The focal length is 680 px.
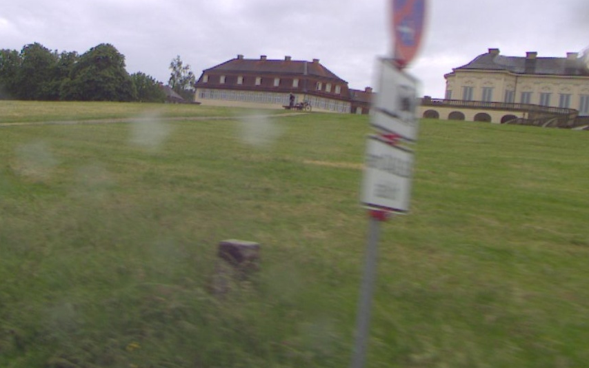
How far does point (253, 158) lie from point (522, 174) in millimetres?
6688

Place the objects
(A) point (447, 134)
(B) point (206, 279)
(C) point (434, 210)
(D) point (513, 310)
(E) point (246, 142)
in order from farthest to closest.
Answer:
1. (A) point (447, 134)
2. (E) point (246, 142)
3. (C) point (434, 210)
4. (B) point (206, 279)
5. (D) point (513, 310)

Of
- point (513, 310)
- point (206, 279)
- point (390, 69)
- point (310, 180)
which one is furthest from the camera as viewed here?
point (310, 180)

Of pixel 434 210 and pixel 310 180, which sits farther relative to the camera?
pixel 310 180

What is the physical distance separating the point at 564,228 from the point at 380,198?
24.7 feet

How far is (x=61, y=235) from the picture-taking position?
6.77 m

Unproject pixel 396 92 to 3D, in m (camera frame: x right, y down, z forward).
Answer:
(0.48, -0.42, 3.39)

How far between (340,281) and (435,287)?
867 millimetres

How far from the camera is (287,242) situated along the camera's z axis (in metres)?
7.19

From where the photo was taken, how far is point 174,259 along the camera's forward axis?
6.23 metres

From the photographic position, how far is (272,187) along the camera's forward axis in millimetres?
11714

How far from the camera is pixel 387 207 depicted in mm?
3228

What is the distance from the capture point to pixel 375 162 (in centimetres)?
318

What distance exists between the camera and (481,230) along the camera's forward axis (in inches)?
382

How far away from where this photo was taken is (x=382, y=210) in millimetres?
3301

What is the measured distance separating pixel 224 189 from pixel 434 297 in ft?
19.6

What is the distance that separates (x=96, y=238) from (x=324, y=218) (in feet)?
13.1

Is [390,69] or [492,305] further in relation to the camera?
[492,305]

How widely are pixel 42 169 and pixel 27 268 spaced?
7.26 metres

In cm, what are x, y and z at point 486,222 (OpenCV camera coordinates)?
(263, 51, 1005)

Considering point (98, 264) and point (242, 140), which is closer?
point (98, 264)

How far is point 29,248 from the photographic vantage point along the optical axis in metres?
5.70

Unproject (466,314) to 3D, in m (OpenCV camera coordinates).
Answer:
(1.28, 0.96, 5.49)
